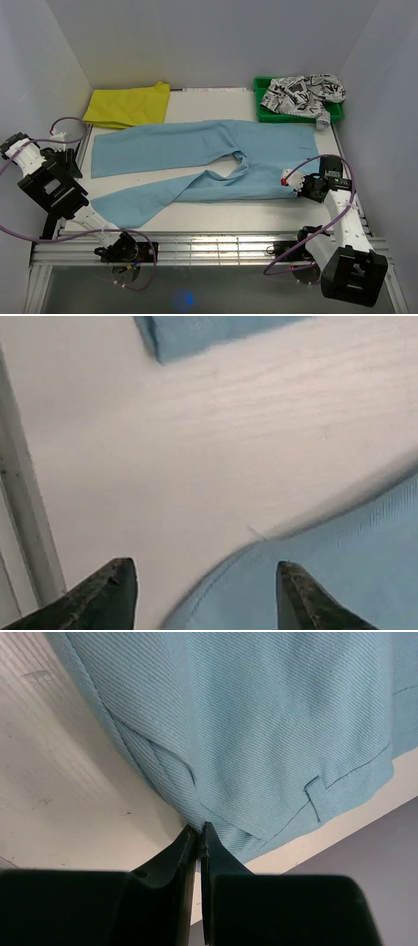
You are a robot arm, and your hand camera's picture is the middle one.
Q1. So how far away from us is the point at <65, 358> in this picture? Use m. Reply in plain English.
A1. The depth of the point at <65, 358> is 0.211m.

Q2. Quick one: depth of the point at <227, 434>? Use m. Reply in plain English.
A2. The distance from the camera to the point at <227, 434> is 0.240m.

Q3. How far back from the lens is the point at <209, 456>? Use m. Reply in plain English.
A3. Measured from the camera, the point at <209, 456> is 0.241m away.

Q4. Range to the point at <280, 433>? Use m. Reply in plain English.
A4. The distance between the lens and the point at <280, 433> is 0.246m.

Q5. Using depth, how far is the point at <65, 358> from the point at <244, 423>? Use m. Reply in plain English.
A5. Taking depth into account, the point at <65, 358> and the point at <244, 423> are 0.077m apart.

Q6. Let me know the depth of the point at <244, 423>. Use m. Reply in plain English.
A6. From the lens, the point at <244, 423> is about 0.240m away.

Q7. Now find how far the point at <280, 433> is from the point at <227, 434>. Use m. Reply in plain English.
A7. A straight line from the point at <227, 434> to the point at <280, 433> would be 0.025m long.

